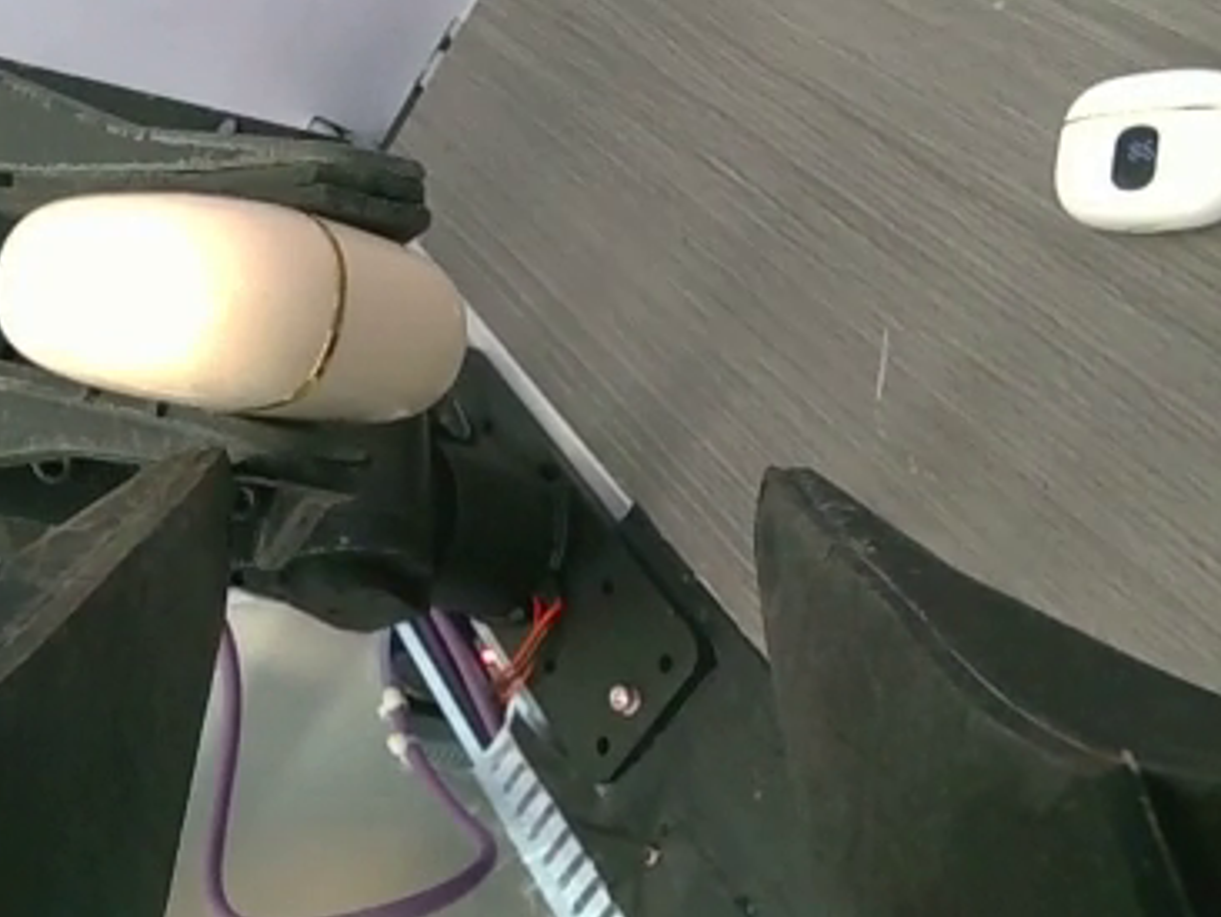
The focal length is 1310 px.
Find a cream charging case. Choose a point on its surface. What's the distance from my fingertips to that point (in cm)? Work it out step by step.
Where the fingertips would meet: pixel (487, 499), depth ~ 14.9 cm
Cream charging case: pixel (1162, 145), depth ~ 35.1 cm
Forward = object depth - fingertip depth = 35.1 - 14.9 = 20.2 cm
Right of the fingertips ~ 17.8 cm
Down from the fingertips ~ -7.1 cm
Straight-line distance = sqrt(forward**2 + right**2 + down**2) = sqrt(20.2**2 + 17.8**2 + (-7.1)**2) = 27.8 cm
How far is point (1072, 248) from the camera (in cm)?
38.7
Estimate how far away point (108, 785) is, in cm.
10.6
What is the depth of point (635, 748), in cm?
45.2
